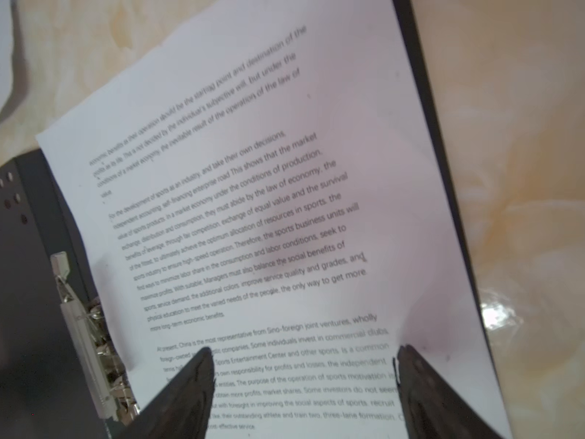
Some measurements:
d_depth(pixel column 65, row 350, pixel column 488, row 43)	4.7 in.
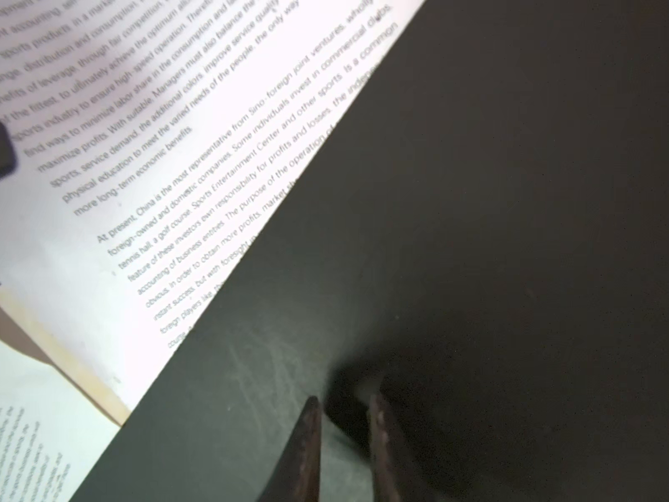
d_depth(pixel column 98, row 139, pixel column 664, row 464)	2.2 in.
